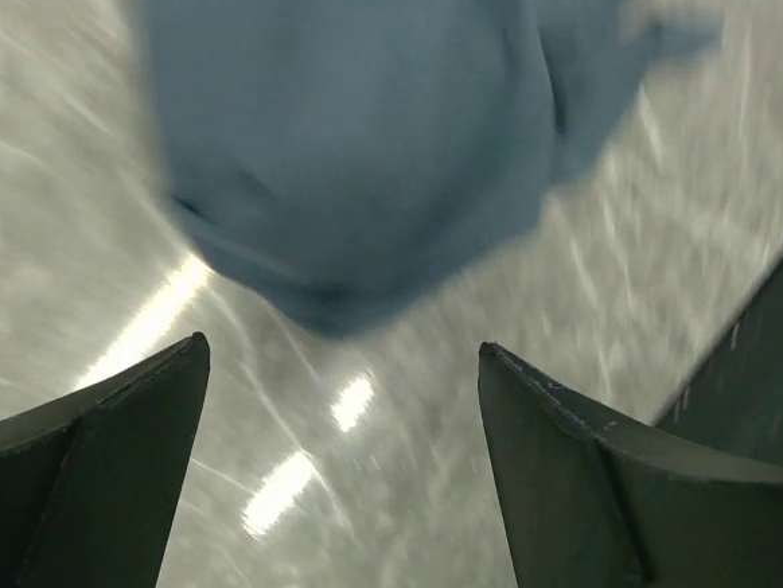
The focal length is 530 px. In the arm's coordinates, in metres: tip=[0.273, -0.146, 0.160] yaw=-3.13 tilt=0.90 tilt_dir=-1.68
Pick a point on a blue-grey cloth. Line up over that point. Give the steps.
Blue-grey cloth: pixel (371, 121)
Going straight down, the gripper lands at: (313, 323)
Offset right in the picture ~ 0.031 m
Offset up in the picture ~ 0.114 m
Picture right, in the arm's axes = (cos(yaw), sin(yaw)) = (cos(-3.13), sin(-3.13)) = (-1.000, -0.012)
Picture up, in the arm's axes = (-sin(yaw), cos(yaw)) = (0.012, -1.000)
Move = offset right * picture right + offset up * picture up = 0.031 * (-1.000, -0.012) + 0.114 * (0.012, -1.000) = (-0.030, -0.114) m
Target = tip + move = (0.273, -0.146) + (-0.030, -0.114) = (0.243, -0.260) m
Length of the move = sqrt((-0.030)**2 + (-0.114)**2) = 0.118 m
Lined up before the move (within 0.02 m)? 0.118 >= 0.02, so no
